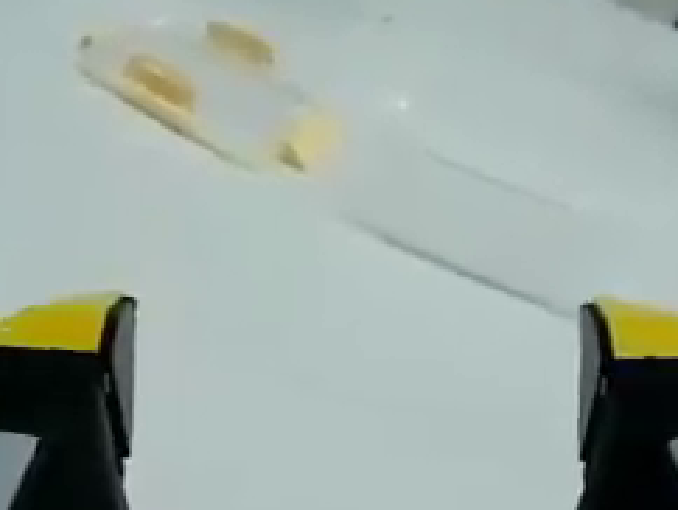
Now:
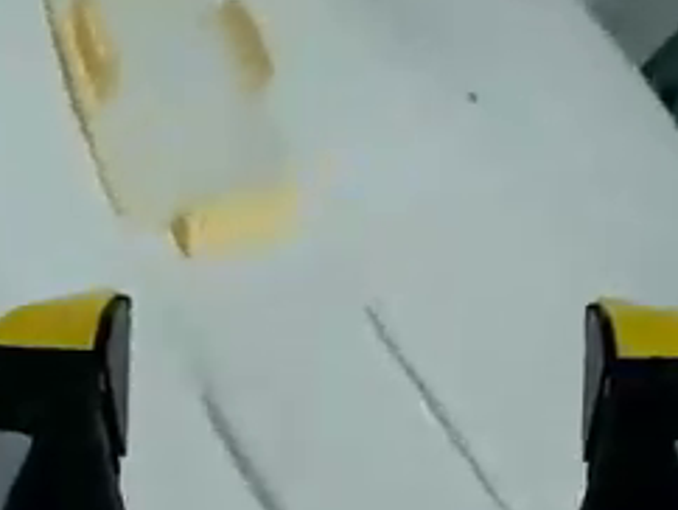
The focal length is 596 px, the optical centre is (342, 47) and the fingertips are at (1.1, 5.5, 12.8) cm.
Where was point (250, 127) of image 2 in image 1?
[279, 89]
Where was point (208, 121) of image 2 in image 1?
[253, 97]
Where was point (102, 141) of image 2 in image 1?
[204, 132]
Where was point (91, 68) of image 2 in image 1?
[170, 96]
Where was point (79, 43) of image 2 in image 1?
[151, 87]
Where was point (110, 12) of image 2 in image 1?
[162, 56]
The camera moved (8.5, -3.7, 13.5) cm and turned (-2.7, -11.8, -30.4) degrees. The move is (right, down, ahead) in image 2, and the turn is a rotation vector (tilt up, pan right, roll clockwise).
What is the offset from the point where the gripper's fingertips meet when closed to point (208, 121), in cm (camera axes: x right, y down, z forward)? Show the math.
Same point in image 1: (253, 97)
Lens distortion: small
Corrected for the turn = (253, 97) rotated by (2.7, 11.8, 30.4) degrees = (365, 50)
Disparity in x = 365 − 208 = 157 px
Pixels from centre = 365 − 342 = 23 px
Depth = (focal length × move right − pixels from centre × move ahead) / disparity = (596 × 8.5 − 23 × 13.5) / 157 = (5066 − 310.5) / 157 = 4755.5 / 157 = 30.3 cm
Right of the camera ≈ -7.0 cm
Down from the camera ≈ 3.9 cm
From the fingertips = (right, down, depth) − fingertips = (-7.0, 3.9, 30.3) − (1.1, 5.5, 12.8) = (-8.1, -1.6, 17.5) cm
Between the fingers? no
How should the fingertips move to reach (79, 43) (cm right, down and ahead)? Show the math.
Same point in image 1: (151, 87)
Lens distortion: large, but it has little effect on this depth
Corrected for the turn = (151, 87) rotated by (2.7, 11.8, 30.4) degrees = (287, -8)
Disparity in x = 287 − 79 = 208 px
Pixels from centre = 287 − 342 = -55 px
Depth = (focal length × move right − pixels from centre × move ahead) / disparity = (596 × 8.5 − (-55) × 13.5) / 208 = (5066 − (-742.5)) / 208 = 5808.5 / 208 = 27.9 cm
Right of the camera ≈ -13.2 cm
Down from the camera ≈ -0.2 cm
From the fingertips = (right, down, depth) − fingertips = (-13.2, -0.2, 27.9) − (1.1, 5.5, 12.8) = (-14.3, -5.7, 15.1) cm
Between the fingers? no
